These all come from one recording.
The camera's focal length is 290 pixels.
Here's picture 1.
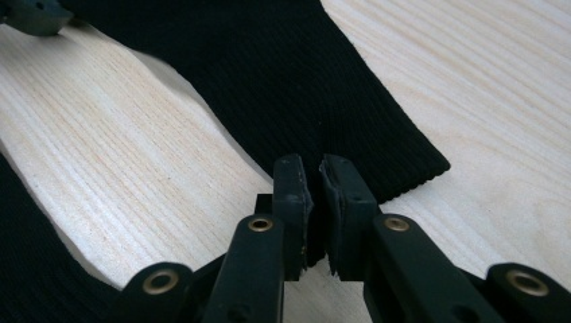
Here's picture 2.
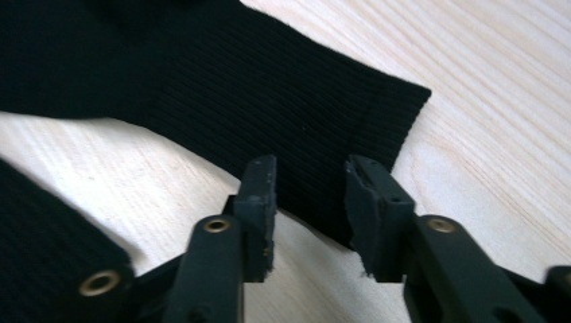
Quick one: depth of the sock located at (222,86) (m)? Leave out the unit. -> 0.112
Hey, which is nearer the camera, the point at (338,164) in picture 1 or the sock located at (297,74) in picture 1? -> point at (338,164) in picture 1
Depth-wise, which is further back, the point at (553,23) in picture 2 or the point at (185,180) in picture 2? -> point at (553,23) in picture 2
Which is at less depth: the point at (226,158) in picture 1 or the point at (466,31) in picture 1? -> point at (226,158) in picture 1
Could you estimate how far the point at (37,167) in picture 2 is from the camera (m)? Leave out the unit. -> 0.114
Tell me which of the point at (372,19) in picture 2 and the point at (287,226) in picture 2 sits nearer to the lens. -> point at (287,226) in picture 2
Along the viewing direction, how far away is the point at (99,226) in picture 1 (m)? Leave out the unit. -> 0.110
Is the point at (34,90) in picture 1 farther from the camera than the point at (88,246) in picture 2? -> yes
